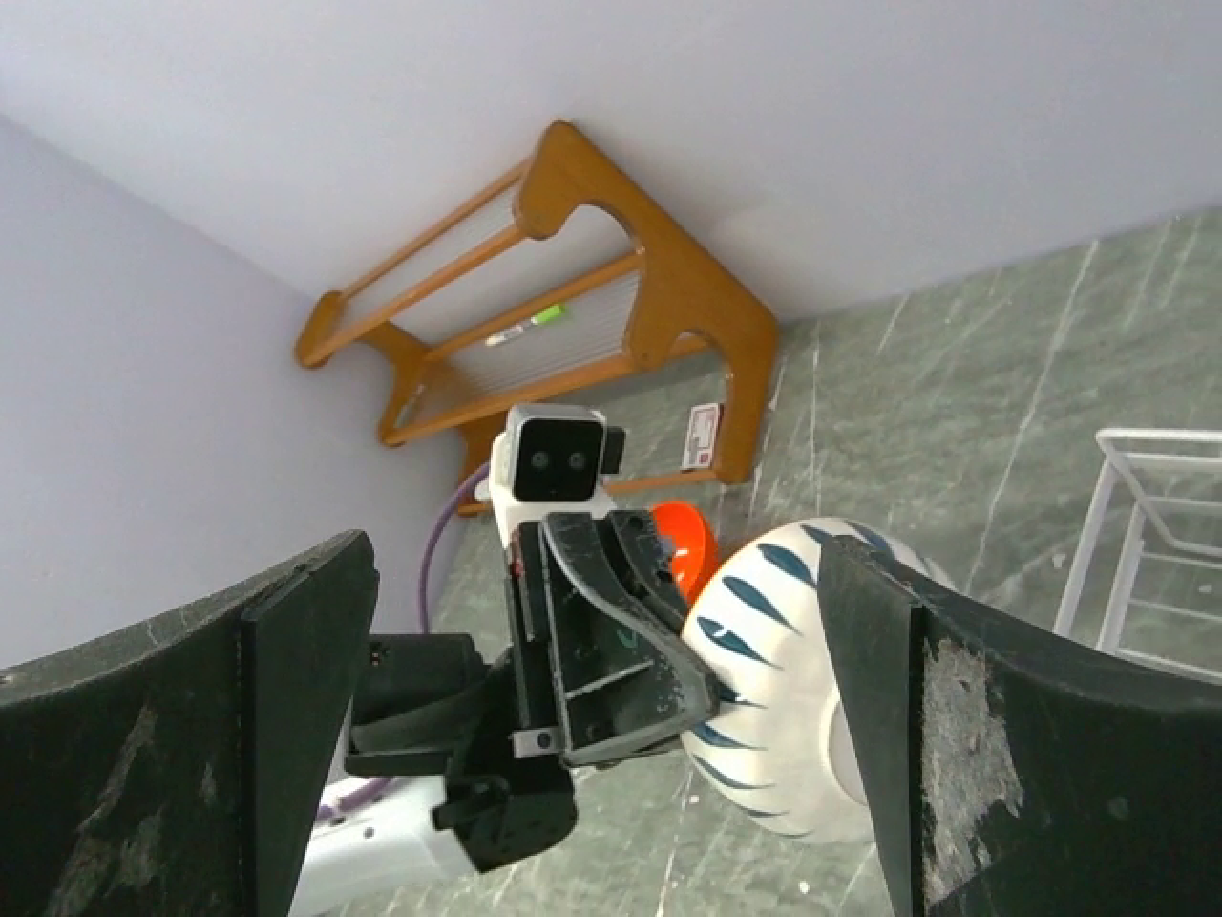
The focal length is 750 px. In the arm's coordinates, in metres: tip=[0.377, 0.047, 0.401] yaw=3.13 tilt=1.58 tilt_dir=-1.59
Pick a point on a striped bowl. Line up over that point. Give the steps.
Striped bowl: pixel (802, 669)
Spot straight below the gripper: (1173, 861)
Offset right in the image ≈ -0.022 m
Offset up in the image ≈ 0.013 m
Image right, in the arm's axes = (cos(yaw), sin(yaw)) = (cos(3.13), sin(3.13)) = (-1.000, 0.012)
Image up, in the arm's axes = (-sin(yaw), cos(yaw)) = (-0.012, -1.000)
Move = offset right × image right + offset up × image up = -0.022 × (-1.000, 0.012) + 0.013 × (-0.012, -1.000) = (0.022, -0.013) m
New position = tip + move = (0.377, 0.047) + (0.022, -0.013) = (0.399, 0.034) m
Distance to move = √(0.022² + (-0.013)²) = 0.026 m
Lined up already (within 0.02 m)? 0.026 ≥ 0.02, so no
